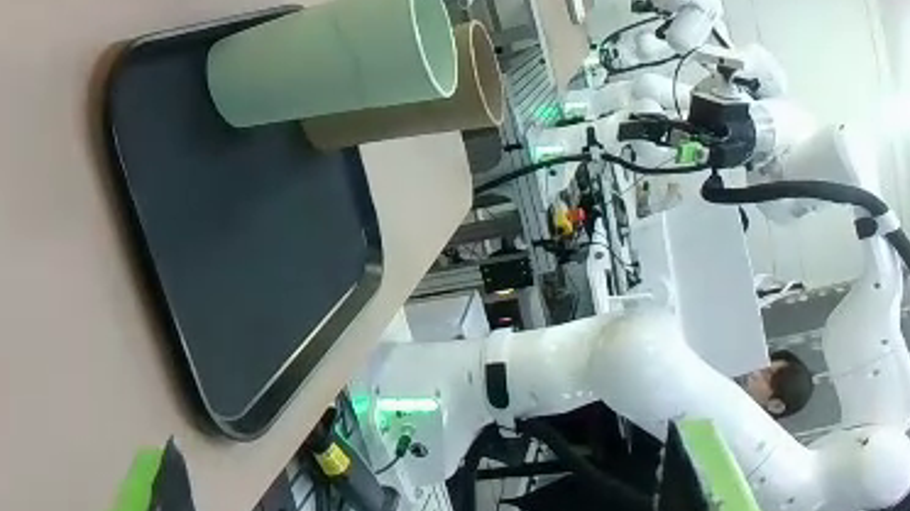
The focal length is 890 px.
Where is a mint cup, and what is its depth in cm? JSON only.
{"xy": [377, 47], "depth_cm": 54.9}
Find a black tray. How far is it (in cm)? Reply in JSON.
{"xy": [250, 221], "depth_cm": 62.2}
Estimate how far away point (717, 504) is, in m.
0.10
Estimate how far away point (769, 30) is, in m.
5.08
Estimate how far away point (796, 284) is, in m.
5.14
